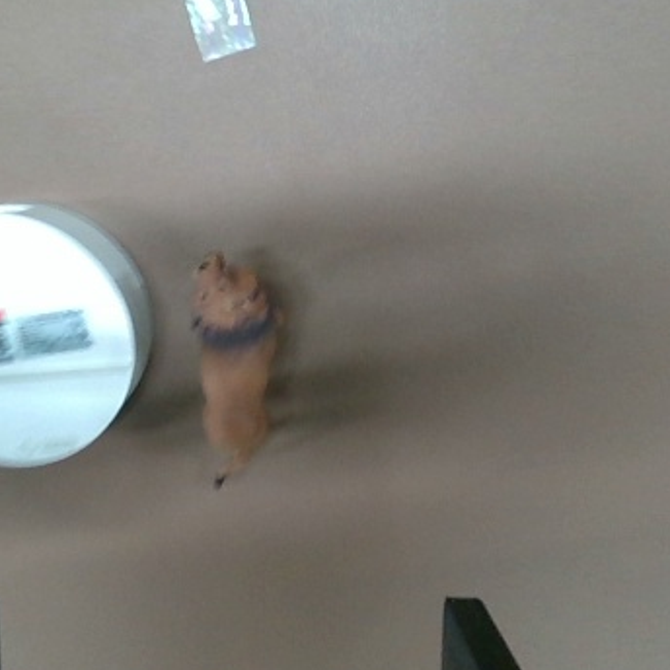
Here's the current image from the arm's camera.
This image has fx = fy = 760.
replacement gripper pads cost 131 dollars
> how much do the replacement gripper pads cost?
the replacement gripper pads cost 131 dollars.
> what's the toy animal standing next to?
a round white container
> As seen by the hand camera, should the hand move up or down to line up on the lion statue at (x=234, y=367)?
Up.
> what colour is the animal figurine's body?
orange-brown
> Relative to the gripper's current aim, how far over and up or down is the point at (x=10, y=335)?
Left by 10.8cm, then up by 4.4cm.
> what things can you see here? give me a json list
["small animal figurine", "round white container", "piece of shiny clear tape", "dark gripper finger"]
